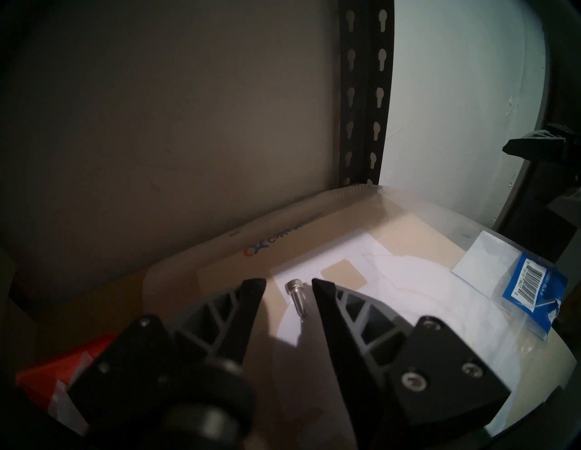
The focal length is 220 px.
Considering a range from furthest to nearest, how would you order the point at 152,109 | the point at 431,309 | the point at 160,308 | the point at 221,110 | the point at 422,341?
the point at 221,110, the point at 152,109, the point at 160,308, the point at 431,309, the point at 422,341

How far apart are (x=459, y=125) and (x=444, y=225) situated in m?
0.352

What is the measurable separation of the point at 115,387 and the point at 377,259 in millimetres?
151

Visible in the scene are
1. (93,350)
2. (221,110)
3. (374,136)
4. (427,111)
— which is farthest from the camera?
(427,111)

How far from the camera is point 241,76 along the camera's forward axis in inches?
7.23

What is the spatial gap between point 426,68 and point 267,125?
25.3cm

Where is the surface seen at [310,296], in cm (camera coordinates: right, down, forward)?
(1.3, 4.5, 13.5)

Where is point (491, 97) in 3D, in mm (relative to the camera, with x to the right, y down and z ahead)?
(448, -279, 383)

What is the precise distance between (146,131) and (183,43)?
7.8 centimetres

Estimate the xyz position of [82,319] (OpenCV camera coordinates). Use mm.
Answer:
(-212, 98, 183)

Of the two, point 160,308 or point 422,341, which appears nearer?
point 422,341

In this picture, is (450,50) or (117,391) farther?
(450,50)

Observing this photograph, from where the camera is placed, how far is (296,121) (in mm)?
233

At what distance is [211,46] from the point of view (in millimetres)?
159

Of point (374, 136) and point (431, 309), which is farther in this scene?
point (374, 136)

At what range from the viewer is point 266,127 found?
222mm

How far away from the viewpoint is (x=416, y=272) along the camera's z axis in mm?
138

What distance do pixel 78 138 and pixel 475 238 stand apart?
0.323 m

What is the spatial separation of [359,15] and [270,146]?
0.157m

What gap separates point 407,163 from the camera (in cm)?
36.0

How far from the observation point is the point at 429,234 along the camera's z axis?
0.162 metres

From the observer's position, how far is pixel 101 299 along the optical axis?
0.206 metres

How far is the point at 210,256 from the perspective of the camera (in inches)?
7.18
